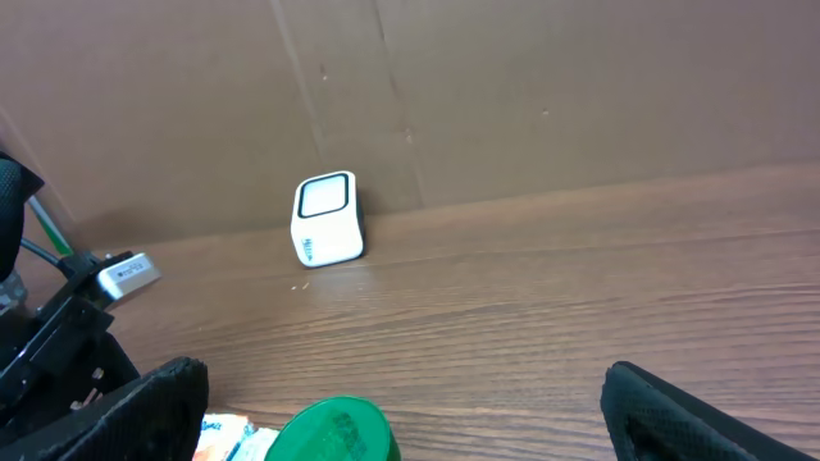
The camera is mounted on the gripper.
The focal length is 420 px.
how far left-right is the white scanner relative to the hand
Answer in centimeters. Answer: left by 10.5 cm
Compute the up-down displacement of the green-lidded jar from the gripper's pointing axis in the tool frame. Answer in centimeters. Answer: down by 10.2 cm
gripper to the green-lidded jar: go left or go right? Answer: left
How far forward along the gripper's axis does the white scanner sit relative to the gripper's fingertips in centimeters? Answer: 41.4 cm
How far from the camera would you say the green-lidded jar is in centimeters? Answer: 20.0 cm
